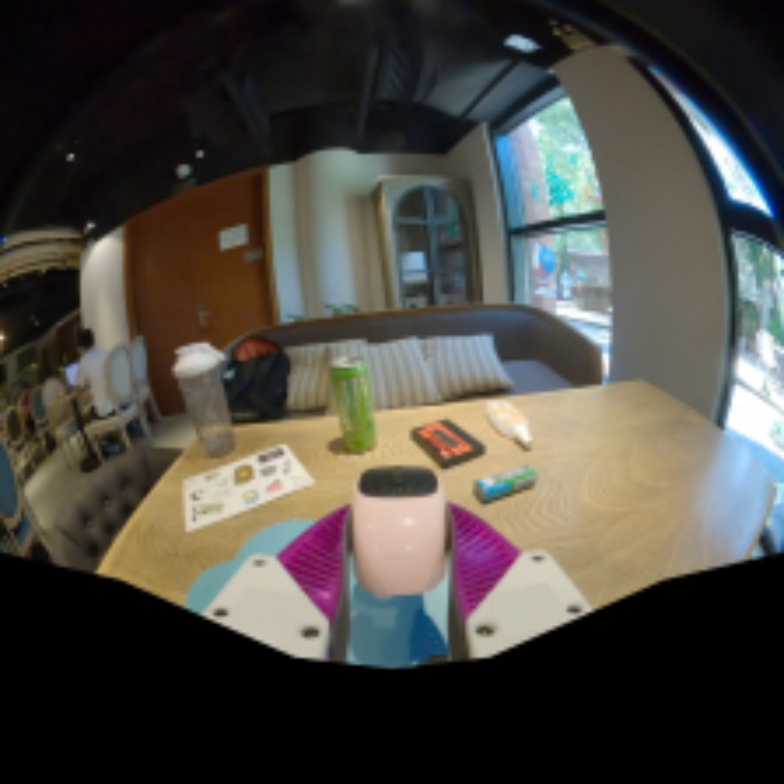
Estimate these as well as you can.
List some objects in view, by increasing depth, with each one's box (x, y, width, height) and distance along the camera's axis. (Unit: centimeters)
1. white sticker sheet: [182, 444, 133, 88]; 41.8 cm
2. clear shaker bottle: [172, 343, 62, 115]; 45.5 cm
3. green drink can: [332, 357, 42, 95]; 46.9 cm
4. white glue bottle: [486, 399, 46, 49]; 52.1 cm
5. striped pillow: [354, 340, 87, 70]; 127.6 cm
6. striped pillow: [420, 332, 94, 67]; 129.0 cm
7. black backpack: [224, 336, 66, 88]; 133.9 cm
8. gray sofa: [224, 304, 378, 92]; 142.1 cm
9. striped pillow: [287, 340, 77, 73]; 143.6 cm
10. glass door cabinet: [374, 178, 106, 130]; 236.6 cm

